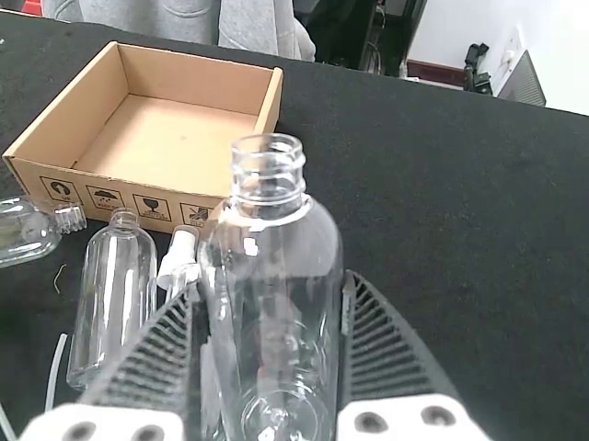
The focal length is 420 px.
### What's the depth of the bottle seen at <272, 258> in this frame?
11.1 cm.

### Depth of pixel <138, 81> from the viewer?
38.2 cm.

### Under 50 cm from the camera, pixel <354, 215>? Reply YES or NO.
YES.

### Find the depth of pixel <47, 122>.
29.2 cm.

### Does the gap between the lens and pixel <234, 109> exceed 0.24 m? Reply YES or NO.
YES.

